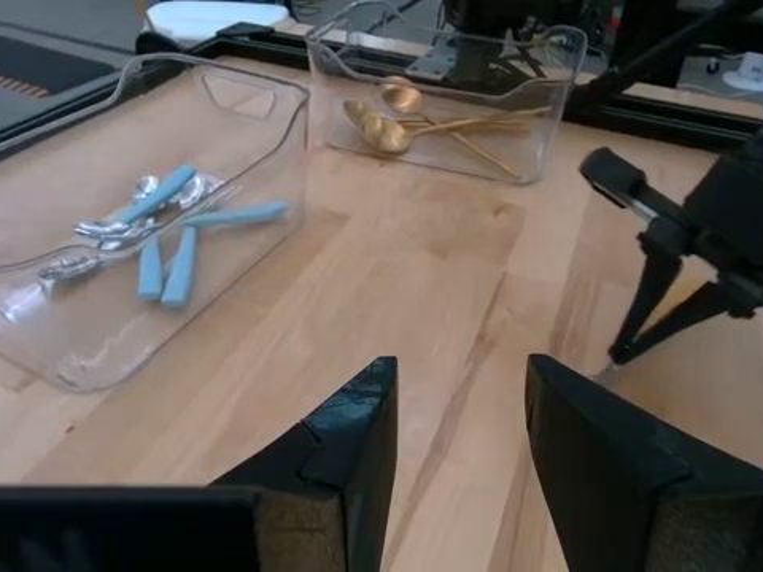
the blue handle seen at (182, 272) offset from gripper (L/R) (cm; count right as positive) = -17.6
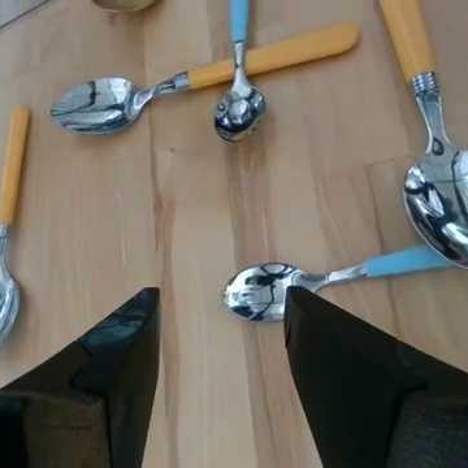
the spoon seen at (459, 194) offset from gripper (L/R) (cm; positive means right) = 10.6
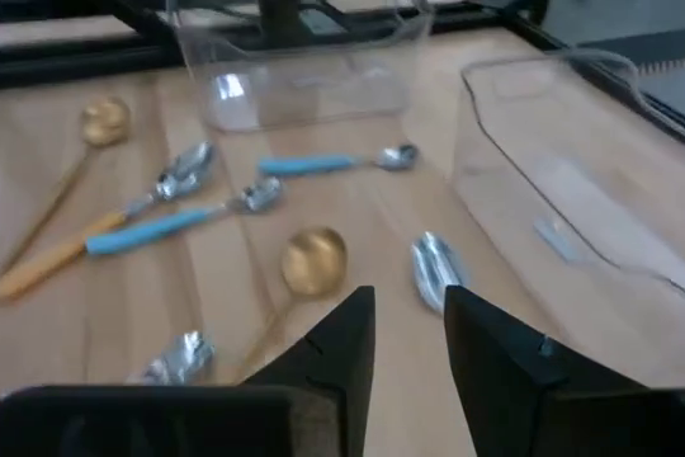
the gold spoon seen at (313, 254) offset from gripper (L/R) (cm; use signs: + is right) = -5.2
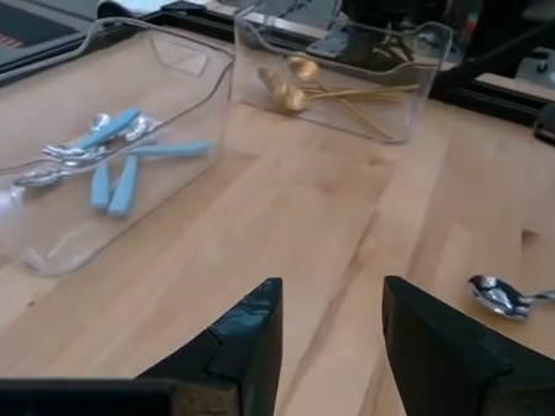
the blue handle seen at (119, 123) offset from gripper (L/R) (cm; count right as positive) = -20.1
